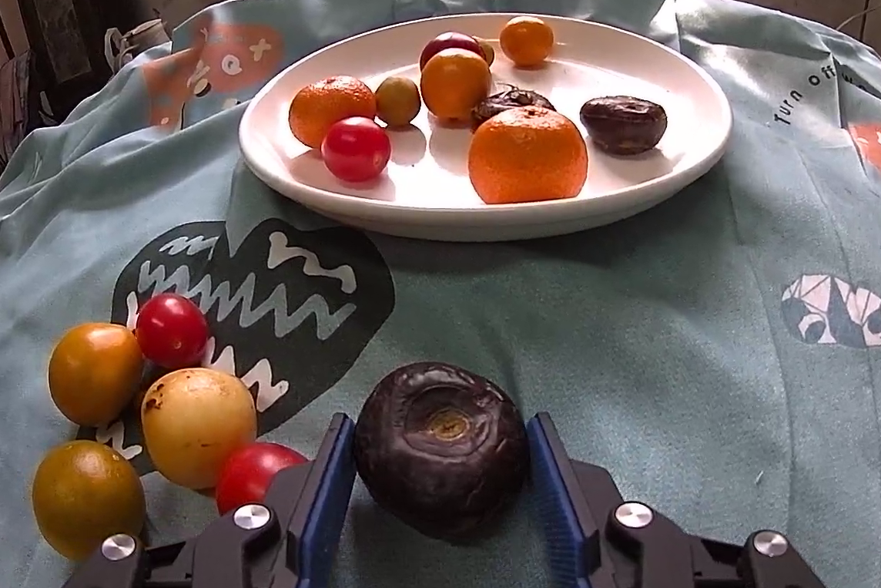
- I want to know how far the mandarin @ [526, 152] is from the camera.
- approx. 16cm
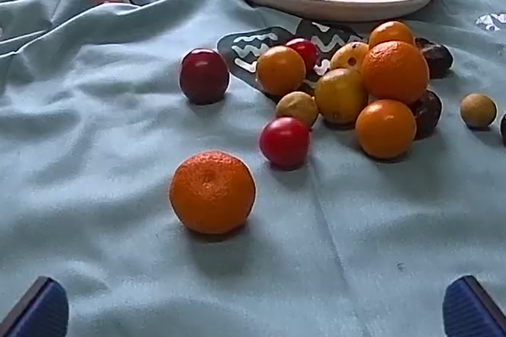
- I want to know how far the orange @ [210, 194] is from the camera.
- approx. 23cm
